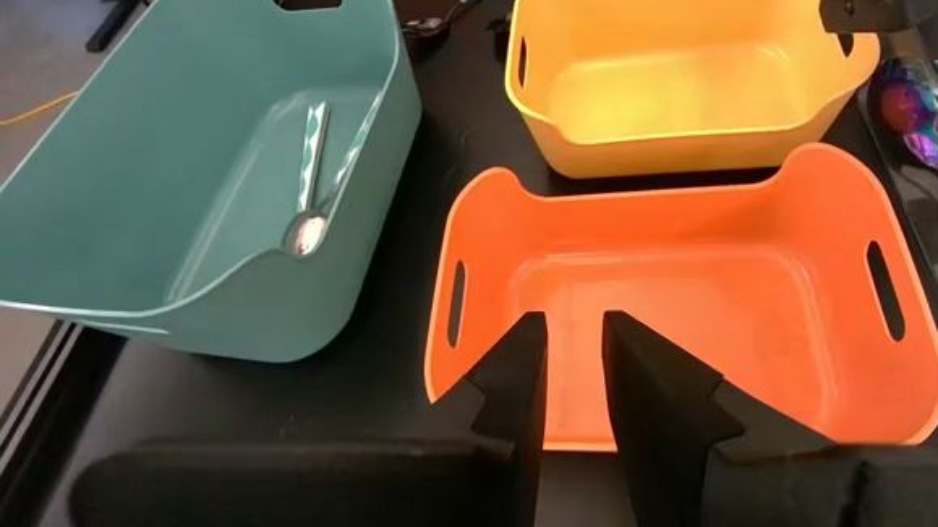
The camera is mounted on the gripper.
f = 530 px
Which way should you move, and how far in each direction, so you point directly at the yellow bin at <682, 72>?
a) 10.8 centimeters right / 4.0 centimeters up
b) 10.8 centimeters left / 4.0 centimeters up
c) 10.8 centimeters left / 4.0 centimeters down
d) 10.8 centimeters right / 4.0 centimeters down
a) 10.8 centimeters right / 4.0 centimeters up

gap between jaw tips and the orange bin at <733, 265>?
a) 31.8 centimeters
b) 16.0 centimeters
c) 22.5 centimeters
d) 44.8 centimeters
c) 22.5 centimeters

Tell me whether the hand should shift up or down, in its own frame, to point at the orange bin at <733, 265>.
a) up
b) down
b) down

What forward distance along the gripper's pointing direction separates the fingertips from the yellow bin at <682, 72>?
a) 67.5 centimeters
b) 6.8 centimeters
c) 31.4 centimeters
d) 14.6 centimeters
c) 31.4 centimeters

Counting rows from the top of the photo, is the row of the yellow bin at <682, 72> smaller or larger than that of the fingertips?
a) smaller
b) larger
a) smaller

